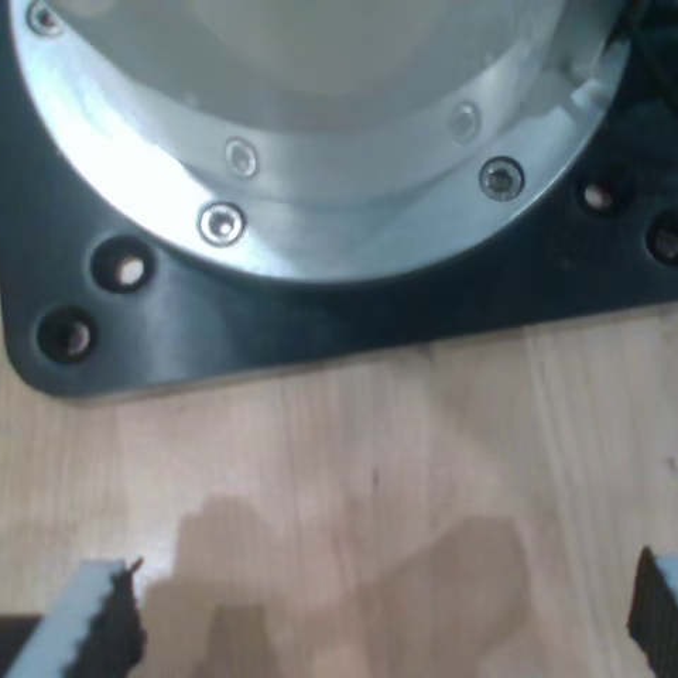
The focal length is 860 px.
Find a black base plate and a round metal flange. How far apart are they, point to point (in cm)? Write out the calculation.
Black base plate: pixel (198, 324), depth ≈ 17.2 cm
Round metal flange: pixel (373, 201), depth ≈ 16.3 cm
Offset across the image ≈ 4.2 cm
Depth offset = 17.2 - 16.3 = 0.9 cm
Straight-line distance = √(offset across the image² + depth offset²) = √(4.2² + 0.9²) = 4.3 cm
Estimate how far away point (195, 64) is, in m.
0.124
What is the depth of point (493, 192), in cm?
16.5
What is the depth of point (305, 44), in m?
0.118
